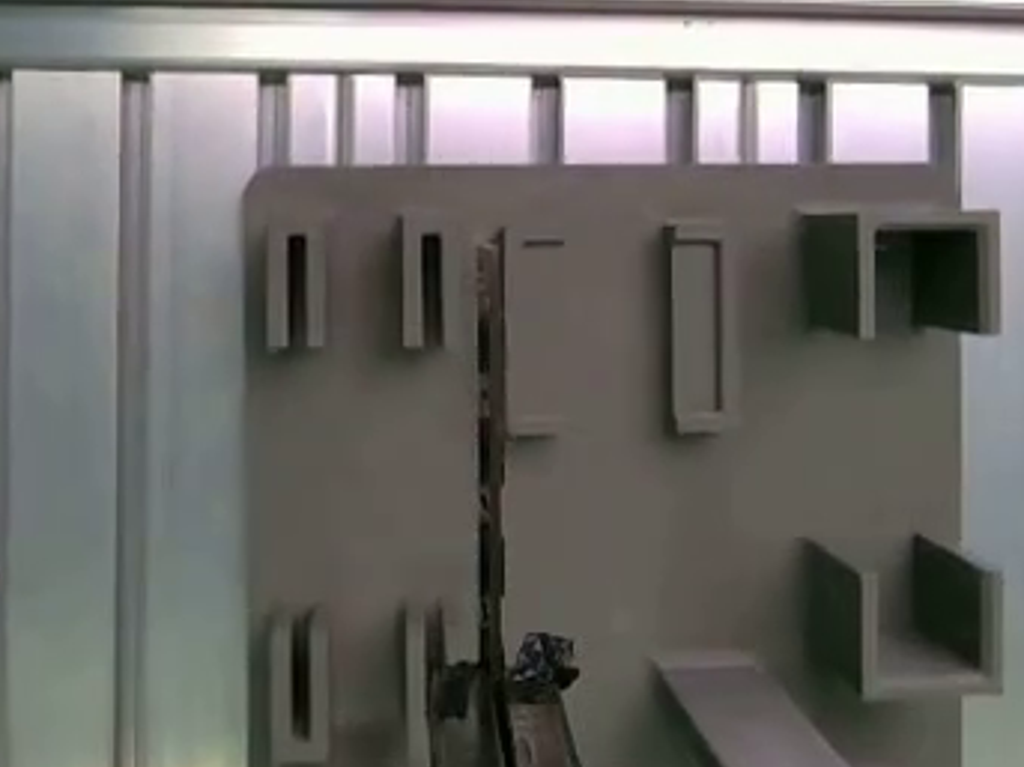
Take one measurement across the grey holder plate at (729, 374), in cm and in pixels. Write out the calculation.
True size ~ 20.5 cm
Edges: (249, 505), (957, 499)
Size in the image = sqrt((957 - 249)**2 + (505 - 499)**2) = 708 px
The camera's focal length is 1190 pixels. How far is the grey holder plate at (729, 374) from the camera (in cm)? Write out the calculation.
Depth = focal length * true size / size in the image = 1190 * 20.5 / 708 = 34.5 cm
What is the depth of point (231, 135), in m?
0.341
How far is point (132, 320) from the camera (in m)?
0.341
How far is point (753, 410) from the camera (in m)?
0.341
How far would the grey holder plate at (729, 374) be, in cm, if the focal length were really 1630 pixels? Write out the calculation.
Depth = focal length * true size / size in the image = 1630 * 20.5 / 708 = 47.2 cm
